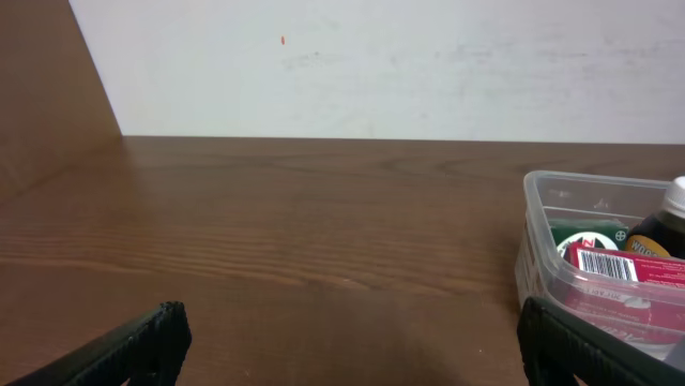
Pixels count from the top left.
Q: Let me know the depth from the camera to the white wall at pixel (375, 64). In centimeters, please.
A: 55.5 centimeters, roughly.
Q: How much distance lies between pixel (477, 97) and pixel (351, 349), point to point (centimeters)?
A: 44.9 centimeters or so.
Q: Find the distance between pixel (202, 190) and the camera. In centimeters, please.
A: That's 49.8 centimeters.
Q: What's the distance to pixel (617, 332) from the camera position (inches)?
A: Around 8.0 inches.
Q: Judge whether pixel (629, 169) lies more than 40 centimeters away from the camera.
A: Yes
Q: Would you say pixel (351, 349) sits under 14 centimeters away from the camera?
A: No
